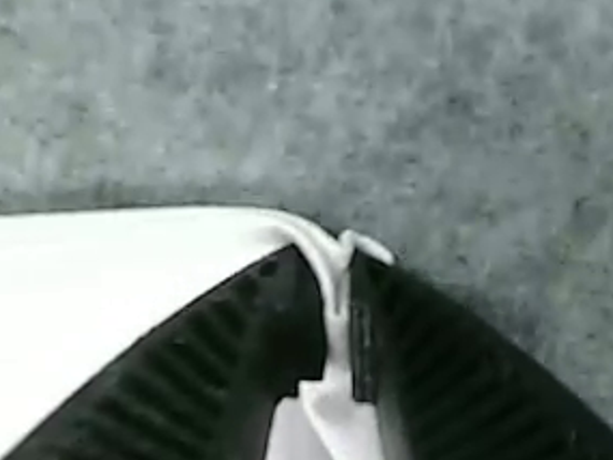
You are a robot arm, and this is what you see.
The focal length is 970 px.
What's the distance from my viewpoint to the spot at pixel (80,409) (centimeters)? Round it. Return JSON. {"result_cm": 10}
Can you tell if the spot at pixel (291,192) is more than 7cm away from the camera? Return JSON. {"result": true}
The spot at pixel (590,20) is how far from the camera (centimeters)? Round it. Return JSON. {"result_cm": 11}
Find the depth of the spot at pixel (377,166). (Unit: centimeters) Round it. Return JSON. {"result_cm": 12}
Straight-line distance, the spot at pixel (519,33) to the spot at pixel (424,379) (centimeters)? Round it. Return JSON. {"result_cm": 4}
Estimate how far from the lens the spot at pixel (433,400) is. (Unit: centimeters) Round it. Return JSON. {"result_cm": 10}
What's the distance from my viewpoint to the spot at pixel (519,33) (centimeters)? Round it. Return JSON. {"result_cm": 11}
Estimate, in the real 3D scene, the distance from the spot at pixel (377,166) to the spot at pixel (433,400). (Unit: centimeters) Round it. Return JSON. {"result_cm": 3}
